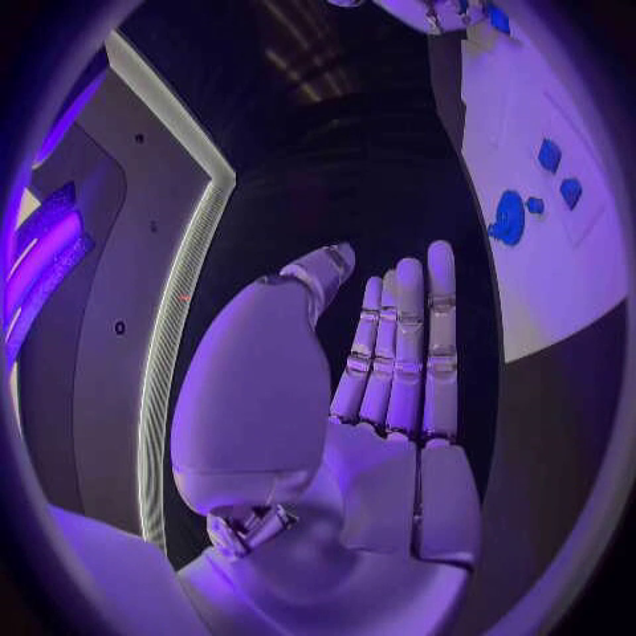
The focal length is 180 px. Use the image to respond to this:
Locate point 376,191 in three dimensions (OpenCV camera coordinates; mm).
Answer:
(255, -452, 705)

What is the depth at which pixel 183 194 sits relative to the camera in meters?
1.171

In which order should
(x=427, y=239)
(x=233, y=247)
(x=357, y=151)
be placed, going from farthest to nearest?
(x=233, y=247)
(x=357, y=151)
(x=427, y=239)

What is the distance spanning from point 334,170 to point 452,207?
2.029 ft

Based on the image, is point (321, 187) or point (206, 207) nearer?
point (321, 187)

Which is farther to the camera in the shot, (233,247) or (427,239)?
(233,247)

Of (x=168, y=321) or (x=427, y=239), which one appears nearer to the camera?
(x=427, y=239)

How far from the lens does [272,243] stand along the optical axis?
912mm

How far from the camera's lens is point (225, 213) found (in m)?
1.294

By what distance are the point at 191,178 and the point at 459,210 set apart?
2.000 m

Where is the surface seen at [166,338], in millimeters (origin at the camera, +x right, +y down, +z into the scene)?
(-1142, 124, 1043)

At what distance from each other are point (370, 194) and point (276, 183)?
2.243ft

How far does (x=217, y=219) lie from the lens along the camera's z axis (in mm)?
1373

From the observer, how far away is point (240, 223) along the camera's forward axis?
1.127 meters

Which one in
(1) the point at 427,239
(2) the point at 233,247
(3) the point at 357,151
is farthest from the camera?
(2) the point at 233,247

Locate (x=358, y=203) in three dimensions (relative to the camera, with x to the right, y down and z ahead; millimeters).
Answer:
(172, -409, 731)

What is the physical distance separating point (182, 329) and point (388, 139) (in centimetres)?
169.4

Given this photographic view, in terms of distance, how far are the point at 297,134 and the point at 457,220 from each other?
1.219 meters

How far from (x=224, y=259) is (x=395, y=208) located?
1.056 metres

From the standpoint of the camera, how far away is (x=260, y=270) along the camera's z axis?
2.938 feet

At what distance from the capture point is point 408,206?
62.4cm

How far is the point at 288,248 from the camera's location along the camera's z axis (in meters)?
0.847

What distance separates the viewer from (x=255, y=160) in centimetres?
132.3
